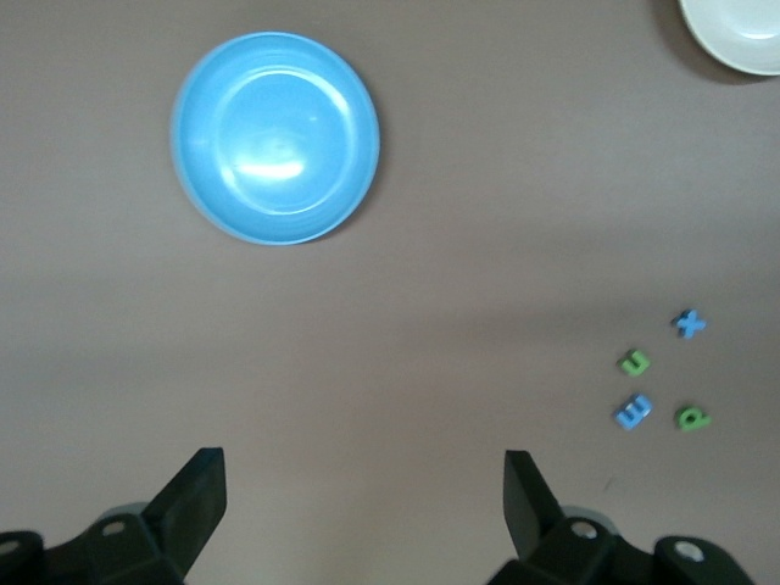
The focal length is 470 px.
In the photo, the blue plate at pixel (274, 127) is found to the left of the gripper.
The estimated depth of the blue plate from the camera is 46.9 cm.
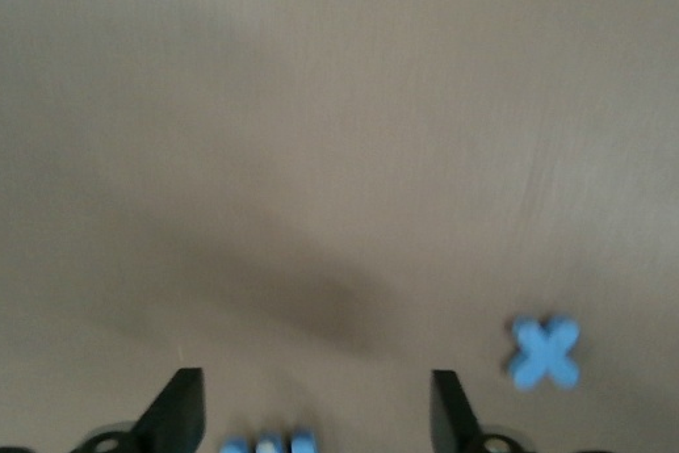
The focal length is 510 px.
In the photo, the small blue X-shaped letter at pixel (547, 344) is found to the right of the gripper.
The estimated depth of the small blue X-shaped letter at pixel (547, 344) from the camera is 18.5 cm.
